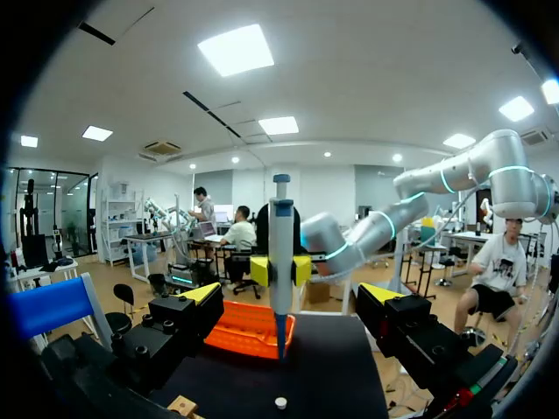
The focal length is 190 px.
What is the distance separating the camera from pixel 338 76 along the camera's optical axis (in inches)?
63.66

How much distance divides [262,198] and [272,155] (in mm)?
1527

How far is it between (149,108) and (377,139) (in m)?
4.124

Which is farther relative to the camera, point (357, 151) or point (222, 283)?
point (357, 151)

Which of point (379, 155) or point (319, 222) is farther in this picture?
point (379, 155)

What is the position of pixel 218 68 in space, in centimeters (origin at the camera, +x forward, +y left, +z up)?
(139.8, 62.7, 142.2)

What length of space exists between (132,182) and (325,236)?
530.1 cm

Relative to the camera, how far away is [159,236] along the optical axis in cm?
268.3

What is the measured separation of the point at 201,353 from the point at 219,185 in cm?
594.8

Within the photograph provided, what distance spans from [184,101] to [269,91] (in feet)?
3.792

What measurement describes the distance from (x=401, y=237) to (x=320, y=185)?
3464mm

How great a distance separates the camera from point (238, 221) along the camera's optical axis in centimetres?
251.7

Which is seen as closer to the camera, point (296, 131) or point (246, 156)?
point (296, 131)

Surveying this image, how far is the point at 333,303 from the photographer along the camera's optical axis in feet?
6.663

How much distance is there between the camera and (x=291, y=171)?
5291mm

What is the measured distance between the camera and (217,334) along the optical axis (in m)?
0.384

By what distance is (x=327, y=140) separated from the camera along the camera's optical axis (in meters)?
3.560

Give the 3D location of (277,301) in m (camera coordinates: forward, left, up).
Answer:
(0.174, 0.003, -0.094)

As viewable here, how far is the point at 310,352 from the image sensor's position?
15.19 inches

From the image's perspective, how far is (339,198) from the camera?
512.3 cm

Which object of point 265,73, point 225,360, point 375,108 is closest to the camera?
point 225,360

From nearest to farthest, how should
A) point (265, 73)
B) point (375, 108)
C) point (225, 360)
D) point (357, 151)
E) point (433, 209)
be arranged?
1. point (225, 360)
2. point (265, 73)
3. point (375, 108)
4. point (357, 151)
5. point (433, 209)

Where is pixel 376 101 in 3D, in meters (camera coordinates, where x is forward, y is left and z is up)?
(1.997, -1.305, 1.509)
